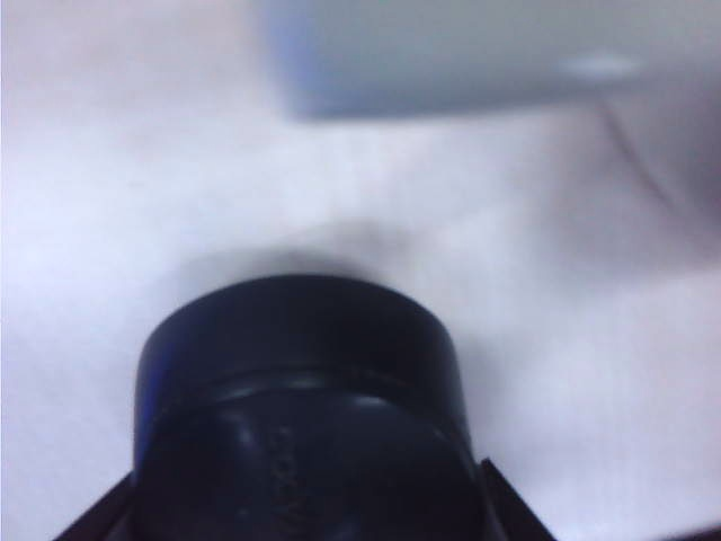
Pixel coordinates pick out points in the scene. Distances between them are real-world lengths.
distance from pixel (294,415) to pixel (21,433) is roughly 3 inches
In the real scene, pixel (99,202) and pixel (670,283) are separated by 4 inches, point to point.
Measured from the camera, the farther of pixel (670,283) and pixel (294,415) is pixel (670,283).
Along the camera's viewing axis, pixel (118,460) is 4 inches out.
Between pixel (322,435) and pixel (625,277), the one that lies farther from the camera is pixel (625,277).
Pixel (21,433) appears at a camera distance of 4 inches.
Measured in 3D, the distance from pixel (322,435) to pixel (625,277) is 3 inches.
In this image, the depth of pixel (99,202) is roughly 4 inches.
